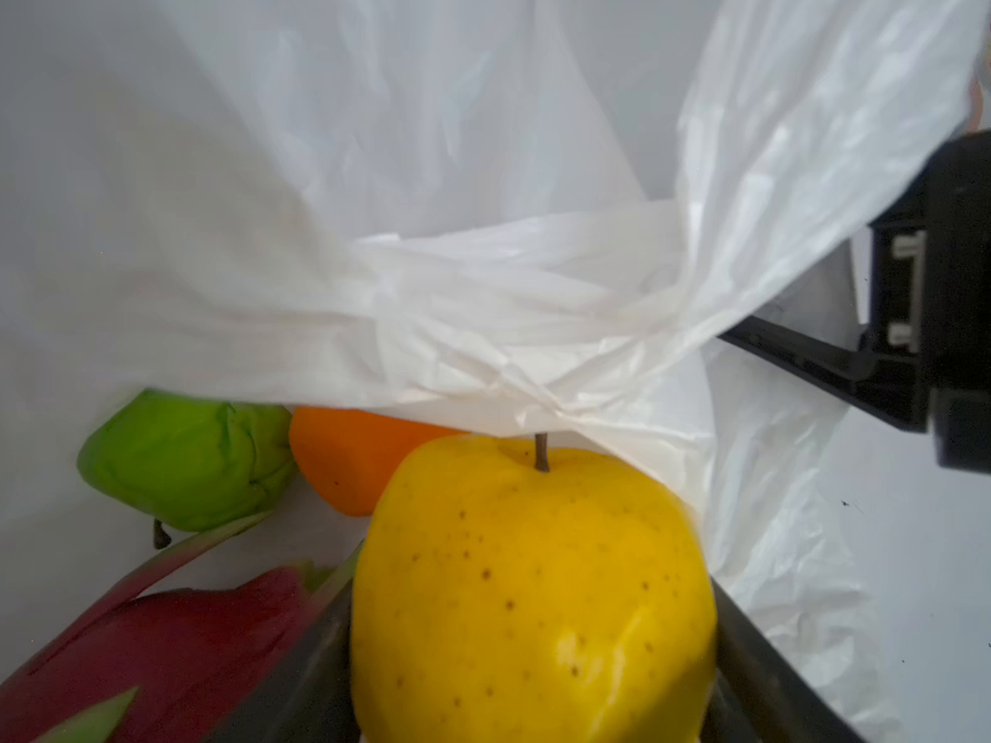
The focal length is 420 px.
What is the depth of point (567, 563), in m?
0.07
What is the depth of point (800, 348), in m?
0.12
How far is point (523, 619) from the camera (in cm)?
6.1
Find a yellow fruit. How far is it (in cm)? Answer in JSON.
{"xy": [535, 616], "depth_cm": 6.1}
